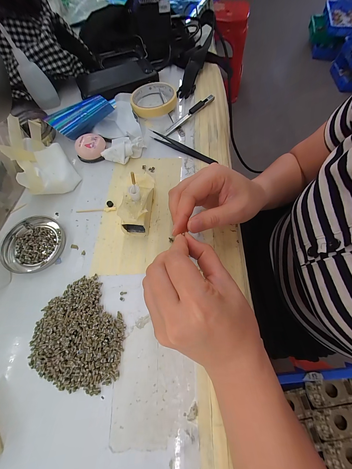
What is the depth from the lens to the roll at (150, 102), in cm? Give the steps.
Edges: (130, 100), (177, 100)
Physical size across the line of sight ≈ 9.0 cm
Size in the image = 177 − 130 = 47 px
Focal length ≈ 180 px
Depth = focal length × physical size ÷ size in the image = 180 × 9.0 ÷ 47 = 34.5 cm
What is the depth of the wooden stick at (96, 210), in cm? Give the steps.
Edges: (77, 212), (116, 209)
Physical size across the line of sight ≈ 5.8 cm
Size in the image = √((116 − 77)² + (212 − 209)²) = 39 px
Depth = focal length × physical size ÷ size in the image = 180 × 5.8 ÷ 39 = 26.8 cm
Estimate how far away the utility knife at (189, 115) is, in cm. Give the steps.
Edges: (164, 134), (213, 95)
Physical size across the line of sight ≈ 11.6 cm
Size in the image = √((213 − 164)² + (134 − 95)²) = 63 px
Depth = focal length × physical size ÷ size in the image = 180 × 11.6 ÷ 63 = 33.1 cm
